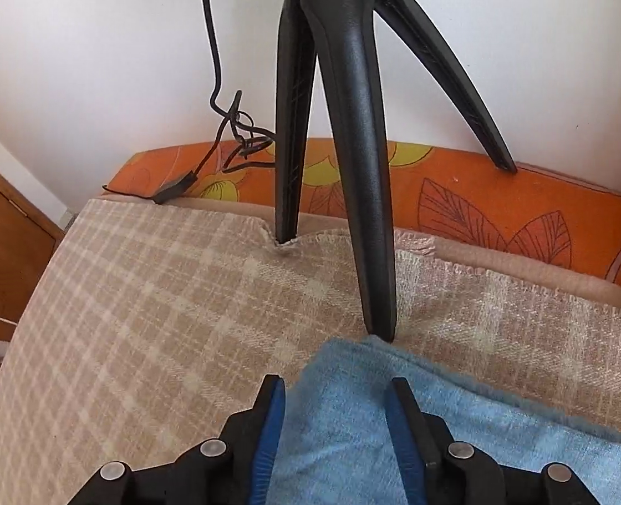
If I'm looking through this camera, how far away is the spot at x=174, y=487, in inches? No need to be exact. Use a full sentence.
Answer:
The spot at x=174, y=487 appears at a camera distance of 2 inches.
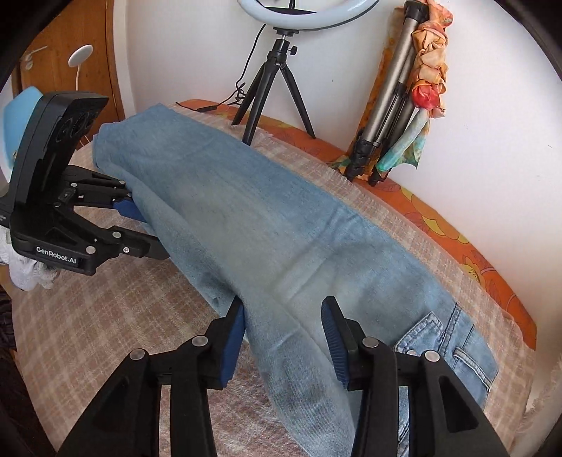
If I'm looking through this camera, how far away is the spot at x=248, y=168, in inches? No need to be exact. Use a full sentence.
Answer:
The spot at x=248, y=168 appears at a camera distance of 11 inches.
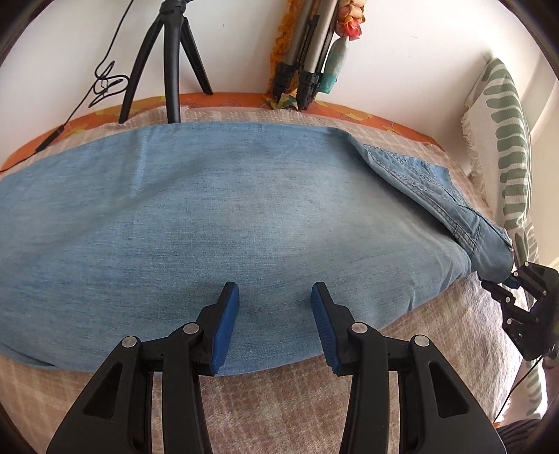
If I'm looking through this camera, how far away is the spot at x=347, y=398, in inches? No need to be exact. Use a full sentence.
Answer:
The spot at x=347, y=398 appears at a camera distance of 4 inches.
